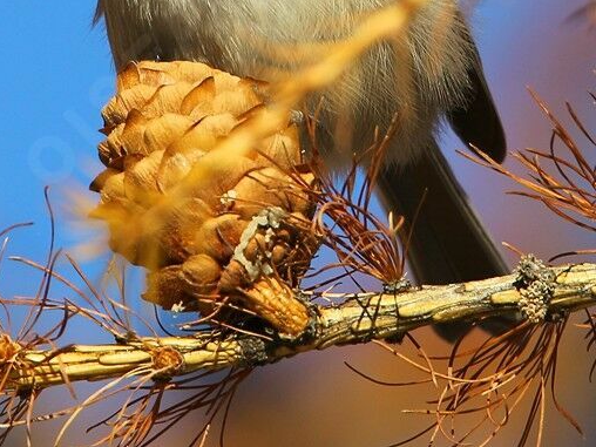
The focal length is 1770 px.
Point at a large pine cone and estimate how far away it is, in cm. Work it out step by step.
Position in the image: (205, 210)
Endpoints: (130, 65), (285, 334)
Span in pixels = √((285 - 130)² + (334 - 65)²) = 310 px
True span ≈ 4.2 cm
Depth = focal length · true span / span in pixels = 1770 · 4.2 / 310 = 24.0 cm
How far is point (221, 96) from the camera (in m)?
0.244
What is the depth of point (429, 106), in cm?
35.7
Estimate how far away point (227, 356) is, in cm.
23.7
